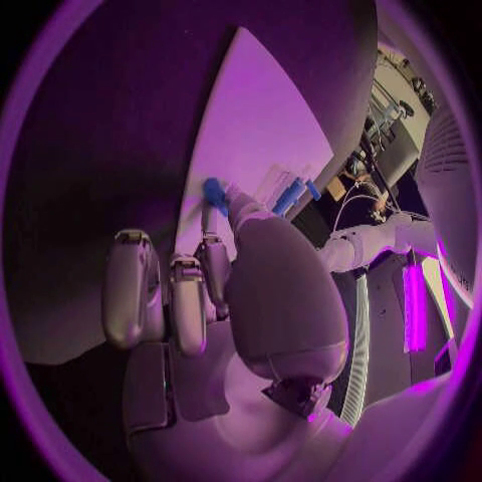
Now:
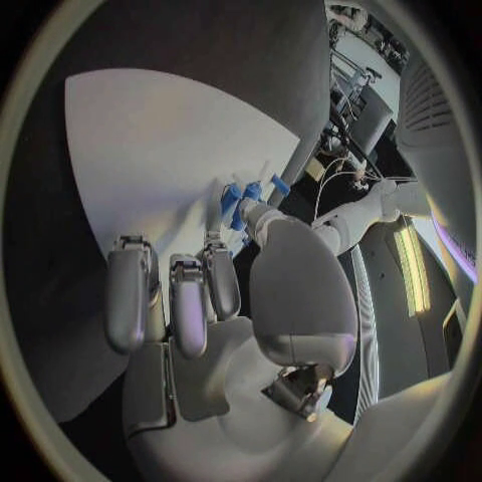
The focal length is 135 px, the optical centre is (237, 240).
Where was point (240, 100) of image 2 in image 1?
[309, 109]
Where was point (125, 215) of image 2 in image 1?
[217, 156]
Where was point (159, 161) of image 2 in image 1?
[255, 127]
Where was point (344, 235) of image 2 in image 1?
[359, 252]
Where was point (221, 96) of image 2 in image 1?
[301, 101]
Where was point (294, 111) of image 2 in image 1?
[336, 129]
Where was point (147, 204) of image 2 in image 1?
[234, 156]
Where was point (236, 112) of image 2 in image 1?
[305, 116]
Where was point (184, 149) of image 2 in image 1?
[271, 127]
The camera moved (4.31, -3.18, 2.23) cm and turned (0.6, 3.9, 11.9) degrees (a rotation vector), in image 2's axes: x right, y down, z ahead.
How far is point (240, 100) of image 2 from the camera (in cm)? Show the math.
In image 1: (309, 109)
Lens distortion: too large to triangulate
Depth by eye ~ 9.0 cm
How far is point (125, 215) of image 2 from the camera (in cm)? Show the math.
In image 1: (217, 156)
Lens distortion: too large to triangulate
Depth by eye ~ 7.1 cm
